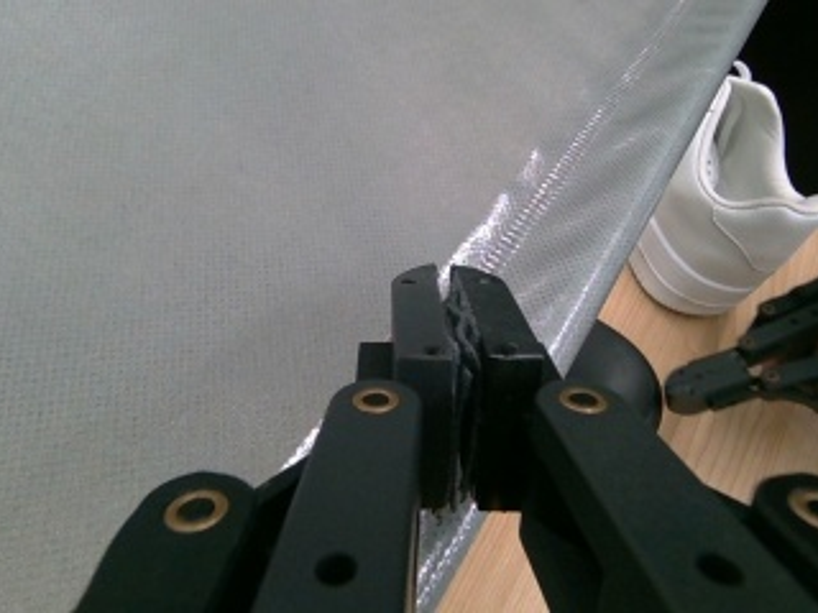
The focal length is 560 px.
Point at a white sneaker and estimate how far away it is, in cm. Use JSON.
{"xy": [732, 223], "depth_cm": 32.4}
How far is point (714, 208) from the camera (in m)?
0.328
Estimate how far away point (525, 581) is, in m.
0.283
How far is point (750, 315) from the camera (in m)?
0.404
